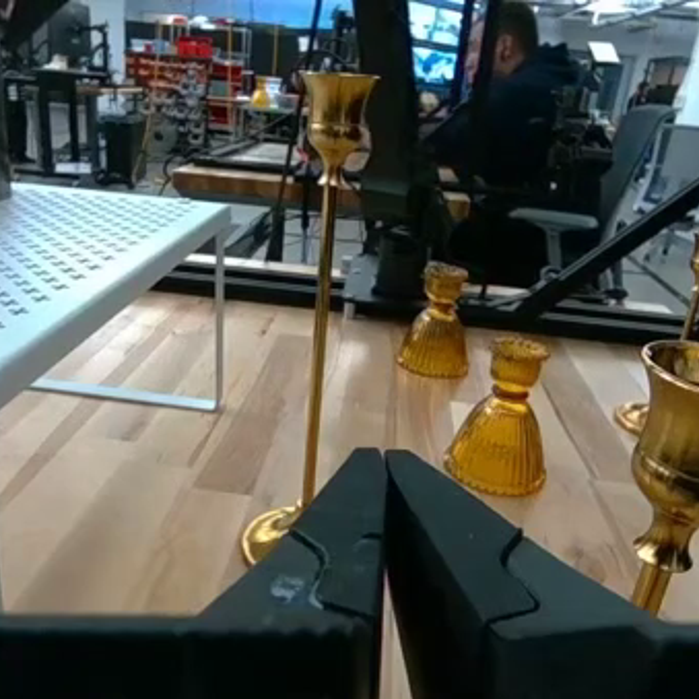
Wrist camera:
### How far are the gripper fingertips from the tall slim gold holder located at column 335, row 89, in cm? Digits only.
20.2

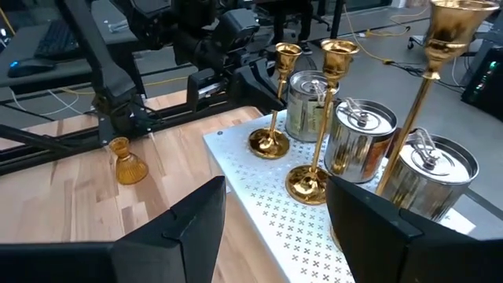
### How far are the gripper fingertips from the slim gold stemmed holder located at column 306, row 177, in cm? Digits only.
23.8

